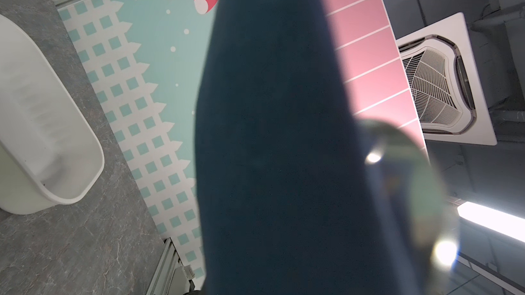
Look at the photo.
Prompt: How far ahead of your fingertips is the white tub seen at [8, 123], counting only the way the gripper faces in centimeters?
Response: 22.7 cm

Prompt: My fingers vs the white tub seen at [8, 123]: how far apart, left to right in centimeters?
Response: Left: 33.1 cm

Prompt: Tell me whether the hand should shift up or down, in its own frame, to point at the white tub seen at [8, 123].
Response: Down

